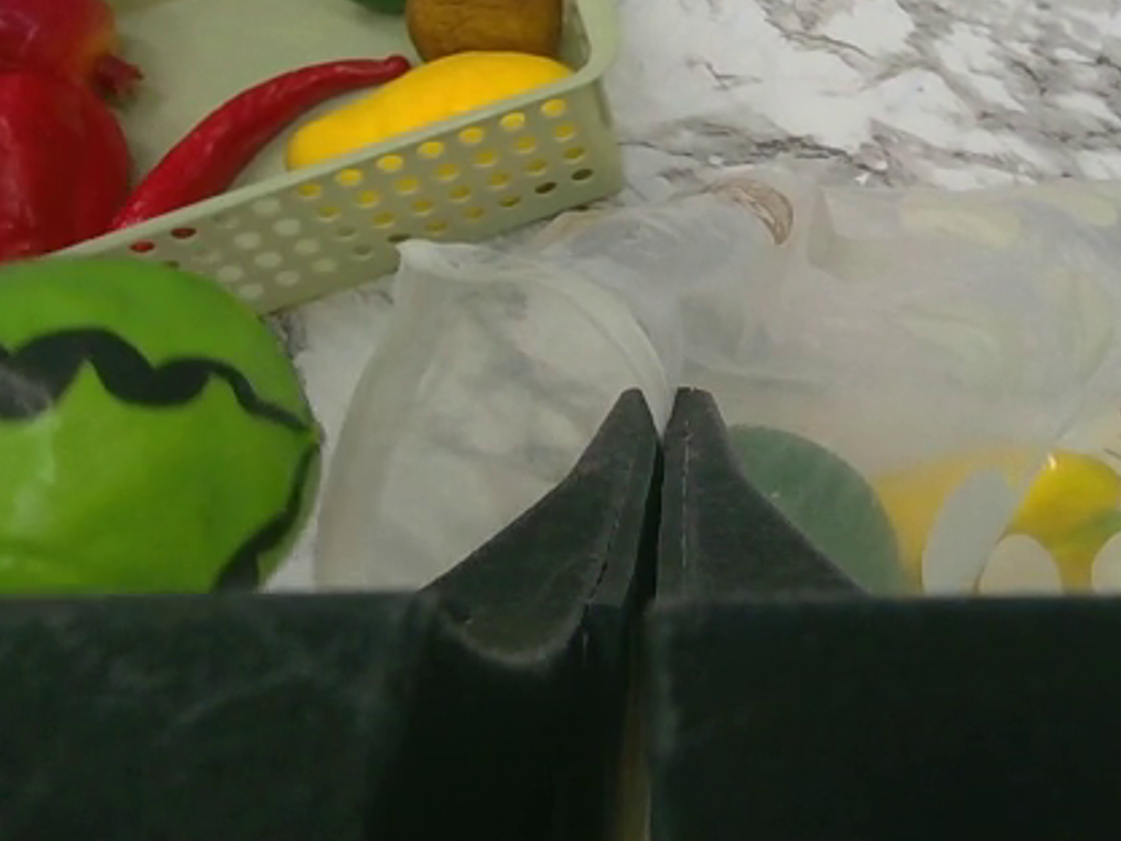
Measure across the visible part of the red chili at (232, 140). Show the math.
Real span ≈ 11.6 cm
Edges: (116, 217), (356, 60)
Span in the image = sqrt((356 - 116)^2 + (217 - 60)^2) = 287 px
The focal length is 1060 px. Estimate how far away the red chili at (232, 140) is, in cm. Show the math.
Depth = focal length * real span / span in the image = 1060 * 11.6 / 287 = 42.8 cm
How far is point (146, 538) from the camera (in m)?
0.168
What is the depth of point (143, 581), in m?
0.168
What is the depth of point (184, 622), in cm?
3.4
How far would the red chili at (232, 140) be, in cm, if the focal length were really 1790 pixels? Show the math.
Depth = focal length * real span / span in the image = 1790 * 11.6 / 287 = 72.3 cm
